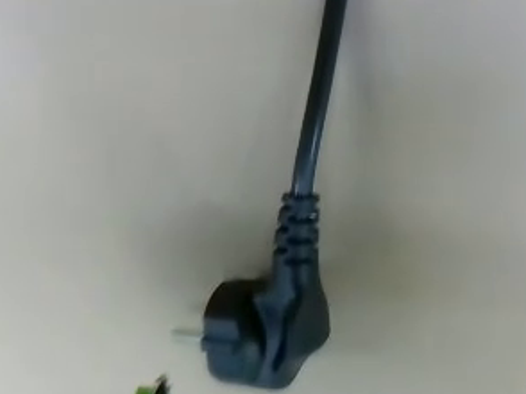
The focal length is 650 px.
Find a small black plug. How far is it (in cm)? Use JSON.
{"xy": [265, 323], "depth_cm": 20.3}
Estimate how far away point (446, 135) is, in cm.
20.7
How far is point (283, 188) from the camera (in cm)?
21.9
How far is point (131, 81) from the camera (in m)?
0.21
